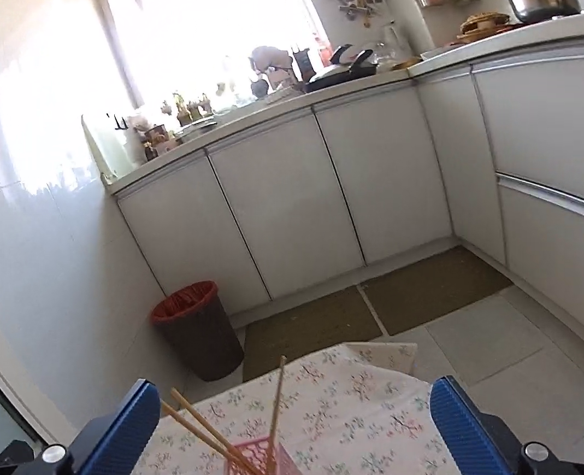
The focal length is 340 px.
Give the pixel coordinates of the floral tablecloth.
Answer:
(357, 430)

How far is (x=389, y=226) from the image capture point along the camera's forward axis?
127.4 centimetres

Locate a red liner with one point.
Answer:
(186,300)

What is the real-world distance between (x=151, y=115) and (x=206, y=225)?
0.845 meters

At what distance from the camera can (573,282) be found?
602 mm

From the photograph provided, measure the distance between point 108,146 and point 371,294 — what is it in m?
1.225

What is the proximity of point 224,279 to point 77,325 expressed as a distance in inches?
25.37

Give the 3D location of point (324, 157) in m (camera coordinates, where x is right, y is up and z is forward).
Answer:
(0.115, 0.287, 1.180)

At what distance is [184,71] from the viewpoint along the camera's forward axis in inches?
64.54

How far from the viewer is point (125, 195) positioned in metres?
1.167

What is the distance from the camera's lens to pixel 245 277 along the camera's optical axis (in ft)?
4.263

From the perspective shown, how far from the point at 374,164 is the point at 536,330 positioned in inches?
31.01

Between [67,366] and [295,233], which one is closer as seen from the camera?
[67,366]

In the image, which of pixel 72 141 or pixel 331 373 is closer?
pixel 331 373

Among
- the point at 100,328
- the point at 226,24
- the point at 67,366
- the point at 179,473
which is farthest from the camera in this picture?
the point at 226,24

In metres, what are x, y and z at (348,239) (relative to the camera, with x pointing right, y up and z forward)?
(0.215, -0.006, 1.283)

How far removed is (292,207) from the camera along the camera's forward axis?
4.029ft

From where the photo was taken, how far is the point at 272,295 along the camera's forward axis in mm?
1336

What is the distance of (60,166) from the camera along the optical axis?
873 millimetres
